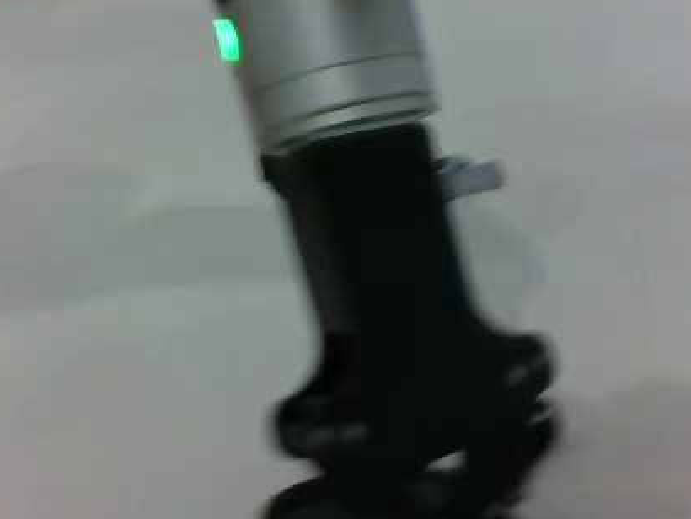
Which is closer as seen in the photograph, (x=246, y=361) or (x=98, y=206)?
(x=246, y=361)

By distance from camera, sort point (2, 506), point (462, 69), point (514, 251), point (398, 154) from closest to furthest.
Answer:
point (398, 154), point (2, 506), point (514, 251), point (462, 69)

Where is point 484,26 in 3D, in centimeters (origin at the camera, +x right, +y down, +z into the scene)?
(8.9, -14.9, 65.5)

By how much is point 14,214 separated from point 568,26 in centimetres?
36.2

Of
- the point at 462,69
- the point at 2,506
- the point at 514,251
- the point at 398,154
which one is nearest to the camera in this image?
the point at 398,154

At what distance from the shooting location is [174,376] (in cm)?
41.8

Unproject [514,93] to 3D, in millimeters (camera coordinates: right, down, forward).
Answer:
(97, -95, 589)

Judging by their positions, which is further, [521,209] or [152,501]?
[521,209]

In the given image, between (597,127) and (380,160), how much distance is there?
314 millimetres

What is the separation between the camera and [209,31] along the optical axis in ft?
2.17

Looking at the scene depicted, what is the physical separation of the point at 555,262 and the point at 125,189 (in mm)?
219

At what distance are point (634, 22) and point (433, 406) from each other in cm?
44.8

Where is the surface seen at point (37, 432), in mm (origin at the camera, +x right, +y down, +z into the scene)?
(-120, 67, 396)

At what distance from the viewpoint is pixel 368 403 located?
27.6 cm

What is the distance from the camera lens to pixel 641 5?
0.67 metres

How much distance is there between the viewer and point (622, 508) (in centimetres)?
36.5

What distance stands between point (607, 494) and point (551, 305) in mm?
101

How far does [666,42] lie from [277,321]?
333 mm

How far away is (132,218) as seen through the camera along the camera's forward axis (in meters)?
0.50

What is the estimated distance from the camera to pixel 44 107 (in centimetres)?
58.8

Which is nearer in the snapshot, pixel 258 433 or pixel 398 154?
pixel 398 154

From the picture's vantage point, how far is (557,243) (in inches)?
18.96

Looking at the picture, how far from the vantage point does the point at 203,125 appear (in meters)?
0.57
